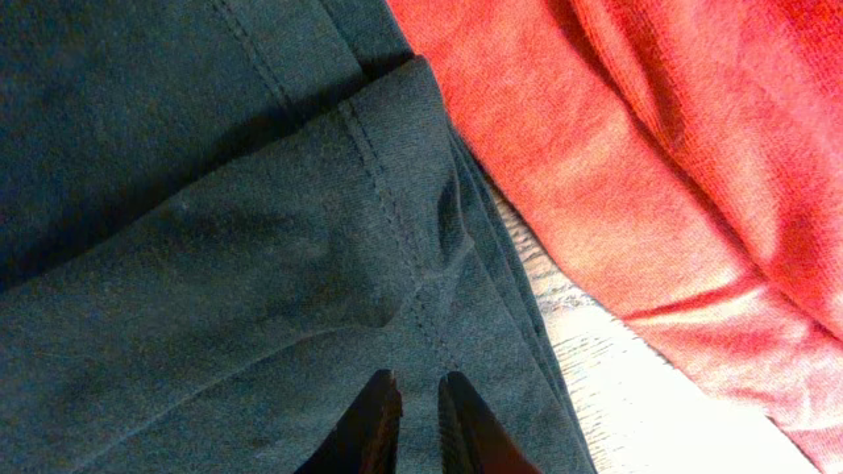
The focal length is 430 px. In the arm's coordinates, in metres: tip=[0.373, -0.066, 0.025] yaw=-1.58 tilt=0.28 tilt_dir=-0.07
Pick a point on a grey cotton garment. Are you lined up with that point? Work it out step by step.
Grey cotton garment: at (256, 245)
Where the gripper would land: (415, 339)
Offset right in the picture ≈ -0.039 m
Offset up in the picture ≈ 0.031 m
Picture right, in the arm's axes = (cos(yaw), sin(yaw)) = (cos(-1.58), sin(-1.58)) = (-0.009, -1.000)
Picture up, in the arm's axes = (-sin(yaw), cos(yaw)) = (1.000, -0.009)
Move = offset right · picture right + offset up · picture up = -0.039 · (-0.009, -1.000) + 0.031 · (1.000, -0.009) = (0.031, 0.039) m
Target = tip + move = (0.373, -0.066) + (0.031, 0.039) = (0.404, -0.027) m
Distance to move = √(0.031² + 0.039²) = 0.050 m
Lined up (within 0.02 m)? 0.050 ≥ 0.02, so no
